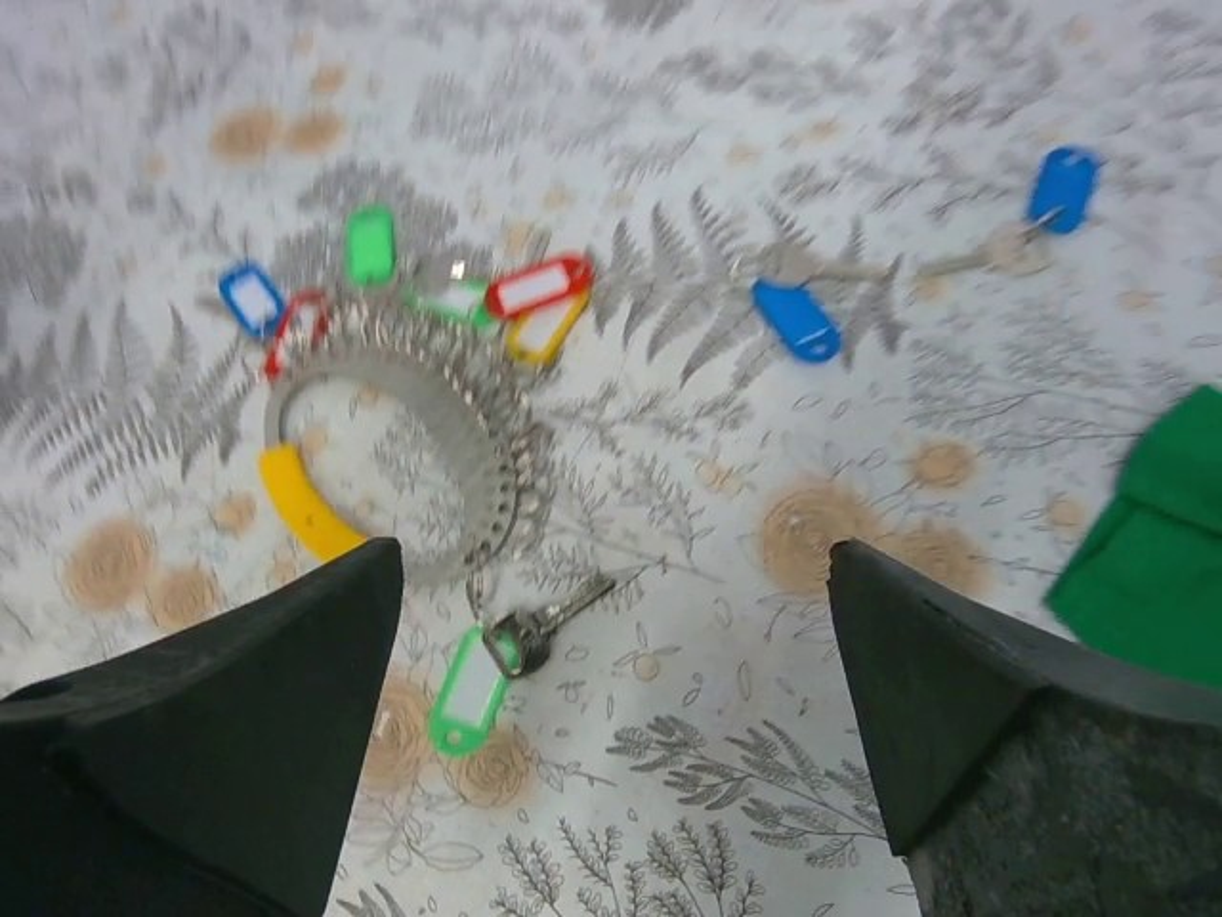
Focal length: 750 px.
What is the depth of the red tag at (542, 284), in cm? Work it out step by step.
Real size ~ 4.8 cm
Endpoints: (488, 306), (589, 266)
Size in the image = sqrt((589 - 488)**2 + (306 - 266)**2) = 109 px
Distance = focal length * real size / size in the image = 750 * 4.8 / 109 = 33.0 cm
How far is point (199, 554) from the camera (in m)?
0.31
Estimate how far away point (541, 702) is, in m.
0.27
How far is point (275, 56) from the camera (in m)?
0.42
